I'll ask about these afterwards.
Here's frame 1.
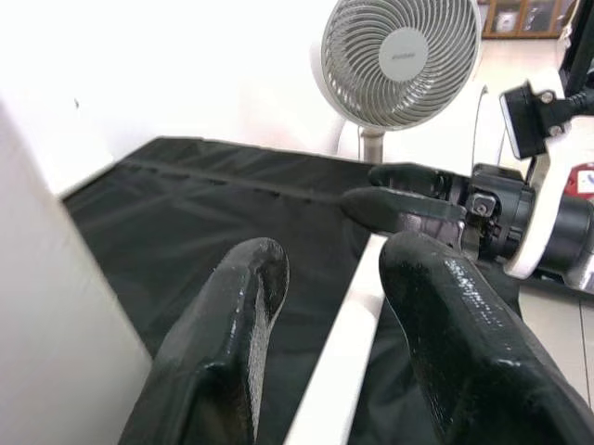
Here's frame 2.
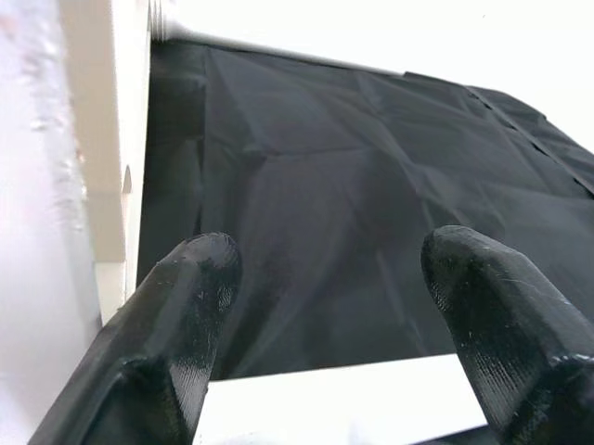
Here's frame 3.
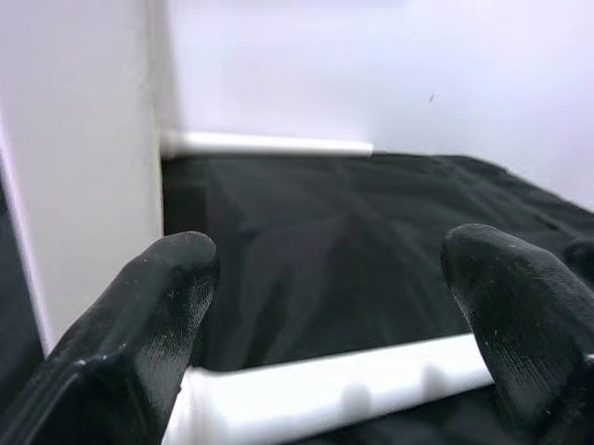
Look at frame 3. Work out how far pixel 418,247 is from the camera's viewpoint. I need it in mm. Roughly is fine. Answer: Close to 373 mm.
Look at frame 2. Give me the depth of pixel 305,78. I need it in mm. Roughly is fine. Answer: Roughly 505 mm from the viewpoint.
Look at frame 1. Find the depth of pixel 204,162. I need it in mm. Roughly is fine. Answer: 533 mm from the camera.
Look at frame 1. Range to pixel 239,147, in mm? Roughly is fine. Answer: That's 563 mm.
